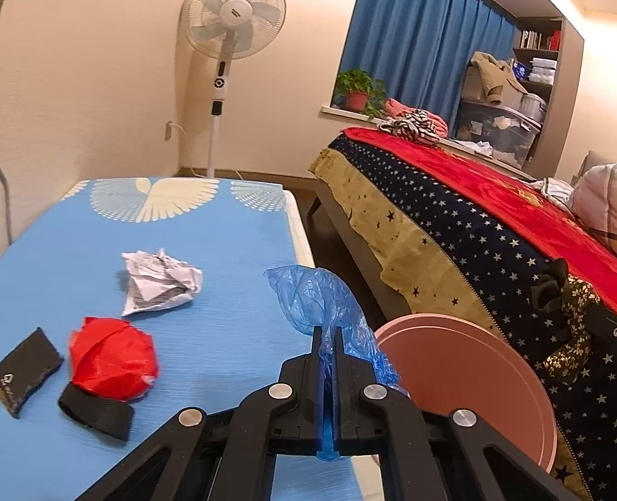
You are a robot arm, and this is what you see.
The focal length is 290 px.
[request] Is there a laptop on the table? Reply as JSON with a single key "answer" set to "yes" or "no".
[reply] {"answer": "no"}
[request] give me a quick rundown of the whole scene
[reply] A bedroom with a blue-covered table on the left holding crumpled white paper, a red wad and a couple of dark scraps. The gripper is holding a blue plastic bag next to a pink bin, with a bed in red and star-patterned covers on the right. A standing fan, a potted plant and a blue curtain are in the background.
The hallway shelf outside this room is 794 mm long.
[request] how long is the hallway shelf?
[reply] 794 mm
[request] is the crumpled blue plastic bag at (313, 299) further away than 100 mm from cam
Answer yes or no.
[reply] Yes.
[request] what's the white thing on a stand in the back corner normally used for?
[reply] Blowing air to cool the room
